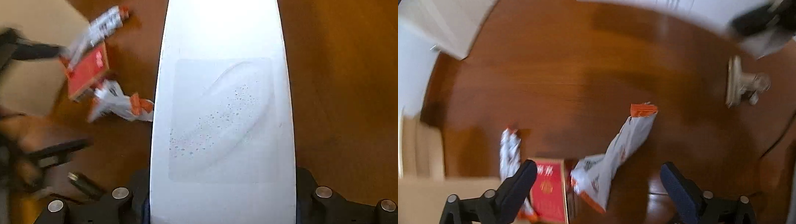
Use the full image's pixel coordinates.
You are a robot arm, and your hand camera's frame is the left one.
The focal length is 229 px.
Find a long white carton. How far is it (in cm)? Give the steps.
Location: (223, 104)
Edge pixels: (154, 108), (291, 108)
Span in pixels = 291 - 154 = 137 px
Actual span ≈ 5.1 cm
Distance = focal length × actual span / span in pixels = 229 × 5.1 / 137 = 8.5 cm
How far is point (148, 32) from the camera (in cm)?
27.7
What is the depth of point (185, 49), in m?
0.091
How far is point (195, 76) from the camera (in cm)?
8.6
